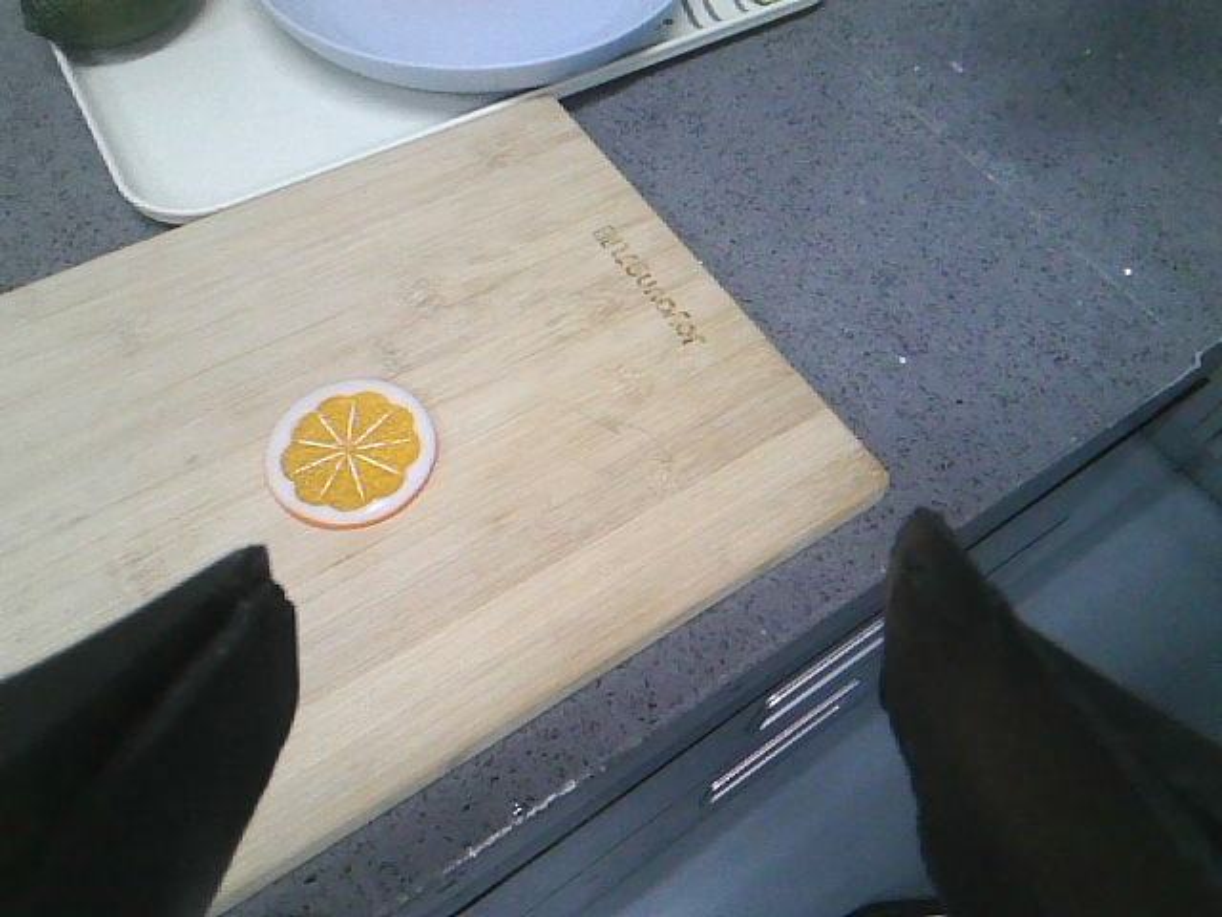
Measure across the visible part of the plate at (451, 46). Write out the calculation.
Actual size ≈ 15.5 cm
Opposite edges: (308, 46), (640, 46)
Size in the image = 640 - 308 = 332 px
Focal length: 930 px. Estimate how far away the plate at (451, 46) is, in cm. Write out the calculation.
Distance from the camera = focal length · actual size / size in the image = 930 · 15.5 / 332 = 43.4 cm
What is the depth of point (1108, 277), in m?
0.399
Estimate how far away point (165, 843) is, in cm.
8.0
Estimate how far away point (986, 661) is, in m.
0.089
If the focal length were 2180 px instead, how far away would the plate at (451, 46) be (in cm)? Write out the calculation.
Distance from the camera = focal length · actual size / size in the image = 2180 · 15.5 / 332 = 101.8 cm
